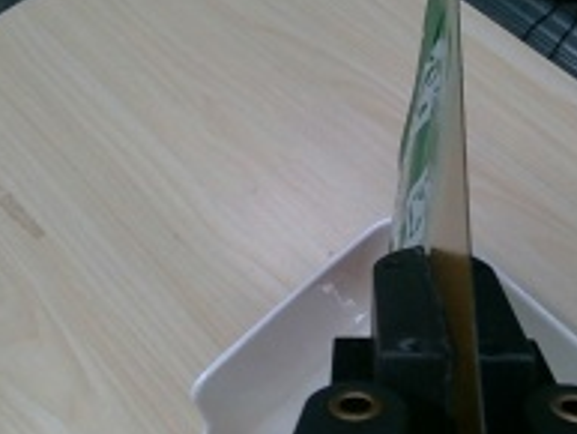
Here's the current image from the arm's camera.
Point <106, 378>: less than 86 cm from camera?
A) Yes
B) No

A) Yes

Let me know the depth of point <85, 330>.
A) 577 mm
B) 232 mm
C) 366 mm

C) 366 mm

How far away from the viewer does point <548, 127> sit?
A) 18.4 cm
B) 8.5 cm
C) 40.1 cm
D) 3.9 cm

C) 40.1 cm

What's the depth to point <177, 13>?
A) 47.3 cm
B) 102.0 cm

A) 47.3 cm

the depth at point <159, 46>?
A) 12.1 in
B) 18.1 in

B) 18.1 in

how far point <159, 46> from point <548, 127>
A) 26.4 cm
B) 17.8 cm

A) 26.4 cm

